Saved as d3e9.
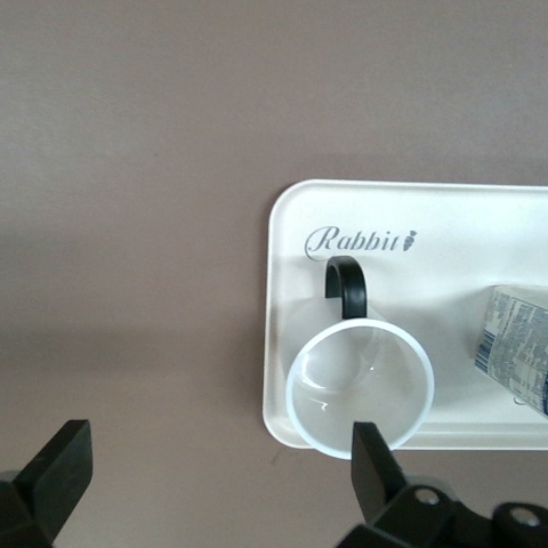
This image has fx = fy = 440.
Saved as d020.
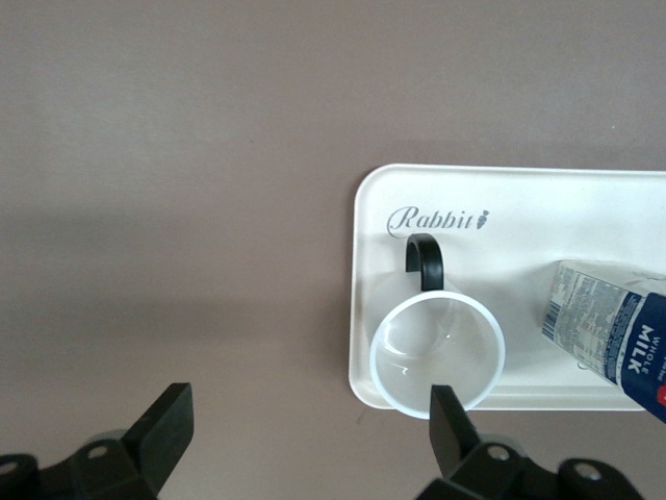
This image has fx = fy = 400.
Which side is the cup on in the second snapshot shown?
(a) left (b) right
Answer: b
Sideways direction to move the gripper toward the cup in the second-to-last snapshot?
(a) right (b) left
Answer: a
